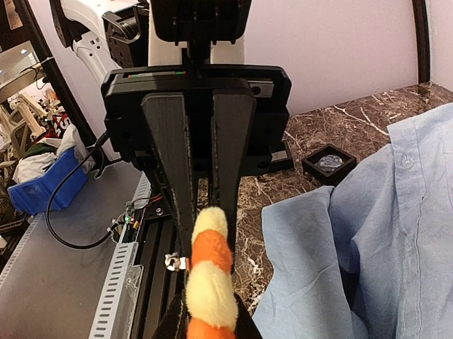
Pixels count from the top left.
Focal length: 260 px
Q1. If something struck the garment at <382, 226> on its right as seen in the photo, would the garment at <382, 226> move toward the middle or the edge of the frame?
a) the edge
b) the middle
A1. b

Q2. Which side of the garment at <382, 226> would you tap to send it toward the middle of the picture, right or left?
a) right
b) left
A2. a

